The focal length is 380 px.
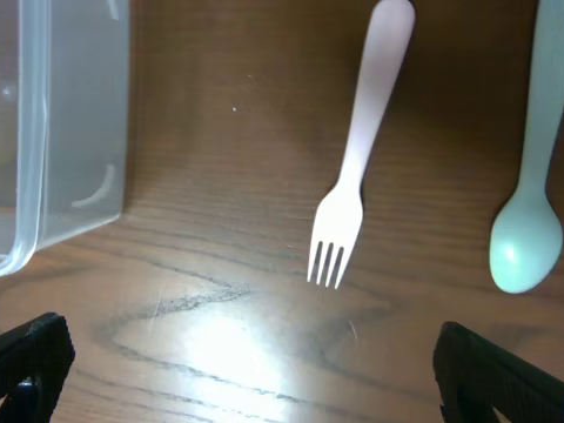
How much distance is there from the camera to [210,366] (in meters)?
0.239

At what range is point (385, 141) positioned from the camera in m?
0.218

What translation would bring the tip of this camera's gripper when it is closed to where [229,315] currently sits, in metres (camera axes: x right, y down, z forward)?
(-0.024, 0.030, 0.141)

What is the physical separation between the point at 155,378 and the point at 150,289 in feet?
0.198

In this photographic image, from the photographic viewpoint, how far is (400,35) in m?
0.208

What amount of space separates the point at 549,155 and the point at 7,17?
0.327 meters

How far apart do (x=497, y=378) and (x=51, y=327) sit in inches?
3.77

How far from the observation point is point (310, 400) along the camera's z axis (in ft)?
0.774

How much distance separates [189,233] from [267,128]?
0.259 feet

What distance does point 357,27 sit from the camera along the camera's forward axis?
213 millimetres

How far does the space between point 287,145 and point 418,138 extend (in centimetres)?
7.2

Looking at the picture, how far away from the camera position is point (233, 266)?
23.2cm

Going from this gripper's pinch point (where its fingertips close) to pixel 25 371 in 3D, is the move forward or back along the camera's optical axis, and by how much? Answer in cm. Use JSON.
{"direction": "back", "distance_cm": 1.9}

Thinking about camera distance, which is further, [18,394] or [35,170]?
[35,170]

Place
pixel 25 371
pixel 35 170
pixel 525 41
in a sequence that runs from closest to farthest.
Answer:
pixel 25 371 → pixel 35 170 → pixel 525 41

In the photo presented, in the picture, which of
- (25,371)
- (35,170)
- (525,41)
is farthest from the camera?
(525,41)

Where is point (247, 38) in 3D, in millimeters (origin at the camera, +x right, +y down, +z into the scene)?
(-20, -100, 218)

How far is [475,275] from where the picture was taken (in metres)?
0.221

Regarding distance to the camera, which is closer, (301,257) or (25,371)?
(25,371)

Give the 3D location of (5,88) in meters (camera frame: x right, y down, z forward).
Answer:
(-0.180, -0.080, 0.230)

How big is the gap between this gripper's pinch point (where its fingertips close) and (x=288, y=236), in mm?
135

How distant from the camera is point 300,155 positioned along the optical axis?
8.75 inches

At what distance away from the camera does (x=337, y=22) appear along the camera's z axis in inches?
8.42

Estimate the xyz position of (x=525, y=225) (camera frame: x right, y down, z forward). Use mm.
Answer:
(126, 7, 210)

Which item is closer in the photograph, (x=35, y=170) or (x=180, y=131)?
(x=35, y=170)

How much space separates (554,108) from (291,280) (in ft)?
0.538

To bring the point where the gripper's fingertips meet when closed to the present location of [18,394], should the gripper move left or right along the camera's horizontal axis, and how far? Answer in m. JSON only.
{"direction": "left", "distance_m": 0.047}
